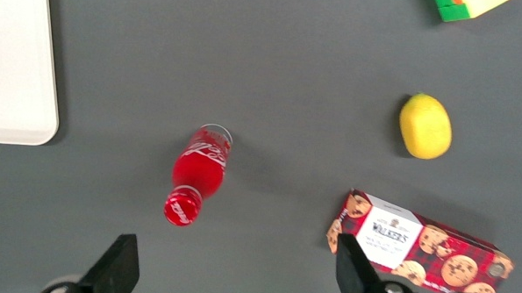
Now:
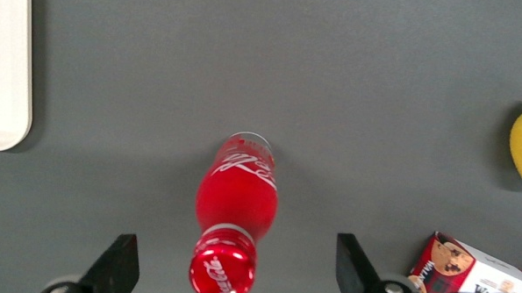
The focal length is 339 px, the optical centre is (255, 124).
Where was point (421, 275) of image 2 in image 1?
[340, 218]
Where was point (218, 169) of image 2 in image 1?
[184, 154]
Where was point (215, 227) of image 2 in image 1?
[179, 187]
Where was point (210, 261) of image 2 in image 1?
[173, 204]
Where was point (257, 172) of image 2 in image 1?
[208, 154]
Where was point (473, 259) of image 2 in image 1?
[371, 205]
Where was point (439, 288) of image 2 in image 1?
[349, 226]
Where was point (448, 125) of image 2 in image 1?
[355, 112]
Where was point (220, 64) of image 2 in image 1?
[189, 77]
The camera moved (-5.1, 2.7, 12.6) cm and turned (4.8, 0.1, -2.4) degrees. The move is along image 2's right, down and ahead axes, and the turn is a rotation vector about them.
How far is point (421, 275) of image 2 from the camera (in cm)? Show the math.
In image 1: (340, 218)
Lens distortion: small
With the camera's turn undone = (340, 218) rotated by (-4.8, -0.1, 2.4) degrees = (337, 253)
Disparity in x = 337 - 421 = -84 px
Pixels from centre = 337 - 255 = 82 px
Depth = (focal length * move right - pixels from centre * move ahead) / disparity = (339 * (-5.1) - 82 * 12.6) / (-84) = (-1728.9 - 1033.2) / (-84) = -2762.1 / (-84) = 32.9 cm
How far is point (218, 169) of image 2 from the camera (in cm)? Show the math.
In image 1: (184, 154)
Lens distortion: small
With the camera's turn undone = (184, 154) rotated by (-4.8, -0.1, 2.4) degrees = (181, 180)
Disparity in x = 181 - 218 = -37 px
Pixels from centre = 181 - 255 = -74 px
Depth = (focal length * move right - pixels from centre * move ahead) / disparity = (339 * (-5.1) - (-74) * 12.6) / (-37) = (-1728.9 - (-932.4)) / (-37) = -796.5 / (-37) = 21.5 cm
